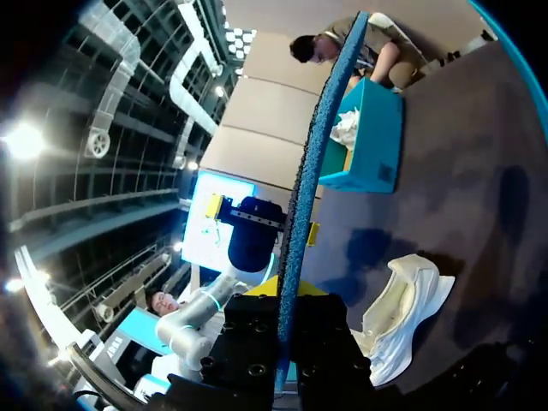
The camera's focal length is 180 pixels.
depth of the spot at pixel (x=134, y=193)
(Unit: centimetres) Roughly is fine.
~390 centimetres
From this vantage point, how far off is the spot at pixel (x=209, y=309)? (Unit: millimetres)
~466 millimetres
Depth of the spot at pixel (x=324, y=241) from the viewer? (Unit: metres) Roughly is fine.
~0.79 metres
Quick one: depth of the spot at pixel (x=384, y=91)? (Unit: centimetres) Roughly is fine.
~37 centimetres
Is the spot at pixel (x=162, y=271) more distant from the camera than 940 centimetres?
No
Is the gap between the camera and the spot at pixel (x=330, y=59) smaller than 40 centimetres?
No
